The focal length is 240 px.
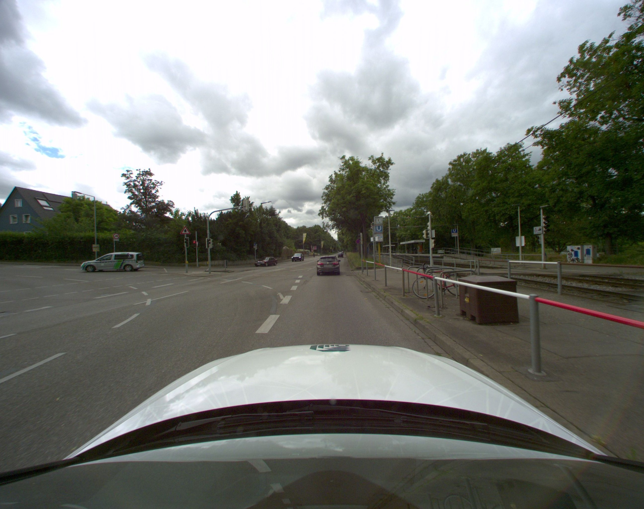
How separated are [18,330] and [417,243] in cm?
5307

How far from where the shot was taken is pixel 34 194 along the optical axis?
3910cm

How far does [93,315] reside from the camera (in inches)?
269

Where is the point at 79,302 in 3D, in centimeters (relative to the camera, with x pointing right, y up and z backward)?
(-955, -188, -933)

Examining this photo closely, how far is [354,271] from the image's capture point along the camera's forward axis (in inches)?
827

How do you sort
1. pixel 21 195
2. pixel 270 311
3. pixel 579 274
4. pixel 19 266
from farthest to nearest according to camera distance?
pixel 21 195 > pixel 19 266 > pixel 579 274 > pixel 270 311

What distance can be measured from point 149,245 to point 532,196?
42.7m

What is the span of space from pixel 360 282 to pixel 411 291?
17.1ft

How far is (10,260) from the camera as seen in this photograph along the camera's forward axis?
3133cm

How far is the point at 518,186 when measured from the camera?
23.2m

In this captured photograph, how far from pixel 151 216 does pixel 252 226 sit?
1238cm

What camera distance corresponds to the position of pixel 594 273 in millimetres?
12022

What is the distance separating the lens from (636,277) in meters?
10.9

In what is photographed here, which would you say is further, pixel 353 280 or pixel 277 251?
pixel 277 251

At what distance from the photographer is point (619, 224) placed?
1728cm

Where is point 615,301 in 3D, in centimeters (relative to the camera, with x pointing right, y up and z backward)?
(746, -124, -623)

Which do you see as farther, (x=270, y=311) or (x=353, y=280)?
(x=353, y=280)

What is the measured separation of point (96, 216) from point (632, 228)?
62417 millimetres

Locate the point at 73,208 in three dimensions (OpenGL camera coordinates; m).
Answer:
(-40.13, 6.92, -38.25)

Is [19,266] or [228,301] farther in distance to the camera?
[19,266]

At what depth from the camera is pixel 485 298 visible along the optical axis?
4588mm

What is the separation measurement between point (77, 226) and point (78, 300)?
1351 inches

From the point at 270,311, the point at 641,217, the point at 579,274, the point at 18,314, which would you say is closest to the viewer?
the point at 270,311
